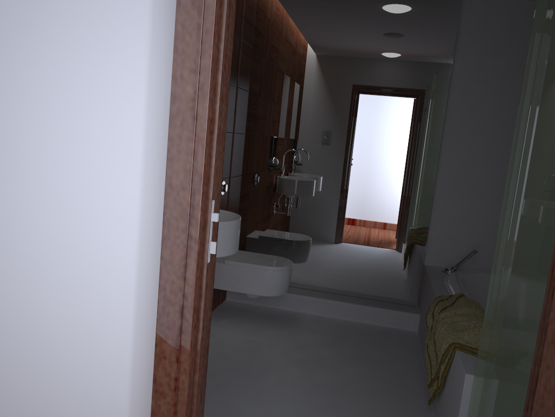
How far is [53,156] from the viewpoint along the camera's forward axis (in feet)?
3.59

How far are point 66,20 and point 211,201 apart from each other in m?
0.51

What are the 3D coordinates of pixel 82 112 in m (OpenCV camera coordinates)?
(-0.43, -0.21, 1.07)

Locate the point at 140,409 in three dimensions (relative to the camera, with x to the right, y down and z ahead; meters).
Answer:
(-0.32, 0.47, 1.13)

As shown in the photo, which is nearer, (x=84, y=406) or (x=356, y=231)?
(x=84, y=406)

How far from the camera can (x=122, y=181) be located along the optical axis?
1.07 m

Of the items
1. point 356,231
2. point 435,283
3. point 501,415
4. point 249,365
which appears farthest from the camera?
point 356,231

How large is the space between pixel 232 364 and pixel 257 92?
78.3 inches

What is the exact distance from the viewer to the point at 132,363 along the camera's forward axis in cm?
112

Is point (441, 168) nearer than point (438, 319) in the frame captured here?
No

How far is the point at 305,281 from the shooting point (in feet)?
12.2

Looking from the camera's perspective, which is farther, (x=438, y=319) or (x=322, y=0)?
(x=322, y=0)

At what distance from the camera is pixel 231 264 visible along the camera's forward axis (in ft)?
10.4

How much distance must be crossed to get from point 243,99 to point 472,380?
2437 millimetres

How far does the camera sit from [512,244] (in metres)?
1.65

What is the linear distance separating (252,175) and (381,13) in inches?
58.6

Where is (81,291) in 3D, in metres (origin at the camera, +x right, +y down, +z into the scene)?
(-0.46, 0.19, 1.12)

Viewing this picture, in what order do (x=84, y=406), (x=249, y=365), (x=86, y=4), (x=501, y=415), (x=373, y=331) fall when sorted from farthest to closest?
(x=373, y=331)
(x=249, y=365)
(x=501, y=415)
(x=84, y=406)
(x=86, y=4)

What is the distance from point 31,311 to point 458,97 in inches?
120

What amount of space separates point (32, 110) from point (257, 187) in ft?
8.72

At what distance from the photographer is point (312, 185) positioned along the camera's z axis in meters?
3.63

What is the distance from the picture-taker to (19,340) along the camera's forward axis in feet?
3.86

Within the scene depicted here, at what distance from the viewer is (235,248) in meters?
2.30
